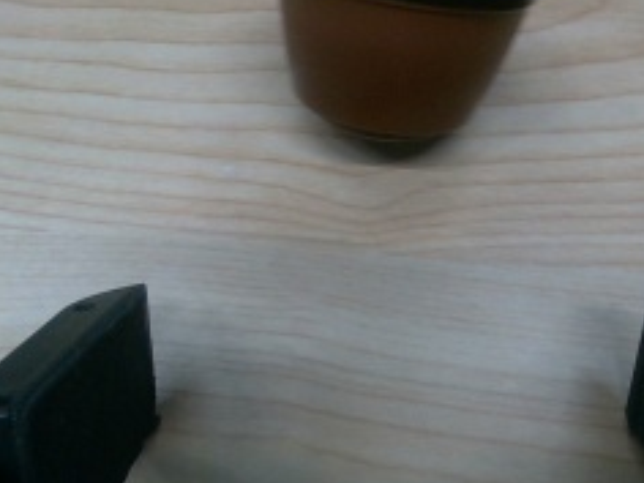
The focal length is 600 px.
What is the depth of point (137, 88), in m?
0.137
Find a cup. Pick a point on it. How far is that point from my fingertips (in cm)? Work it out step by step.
Where the fingertips would meet: at (378, 329), depth ≈ 11.2 cm
Cup: at (394, 45), depth ≈ 10.0 cm
Forward = object depth - fingertip depth = 10.0 - 11.2 = -1.2 cm
Right of the fingertips ≈ 0.2 cm
Down from the fingertips ≈ -4.9 cm
Straight-line distance = √(forward² + right² + down²) = √((-1.2)² + 0.2² + (-4.9)²) = 5.0 cm
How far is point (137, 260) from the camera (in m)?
0.116
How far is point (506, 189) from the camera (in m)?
0.123
